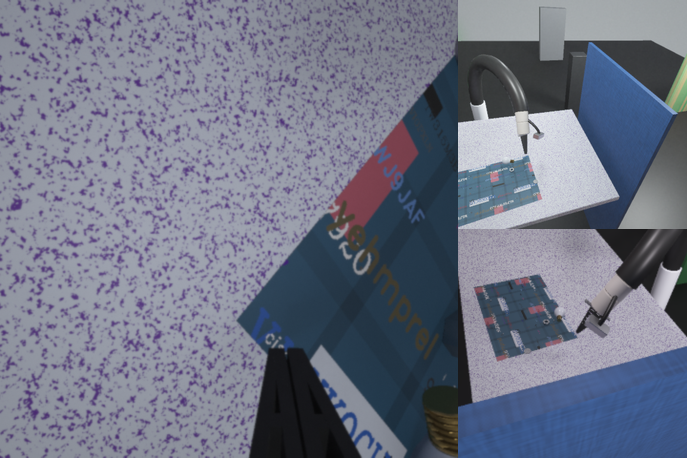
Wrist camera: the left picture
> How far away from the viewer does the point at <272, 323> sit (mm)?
111 mm.
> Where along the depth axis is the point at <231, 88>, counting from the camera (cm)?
10.3 cm.
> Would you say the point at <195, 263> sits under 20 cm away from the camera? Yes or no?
Yes.
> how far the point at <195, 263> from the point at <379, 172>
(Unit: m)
0.084 m.
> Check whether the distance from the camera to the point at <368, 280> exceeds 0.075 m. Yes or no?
Yes.
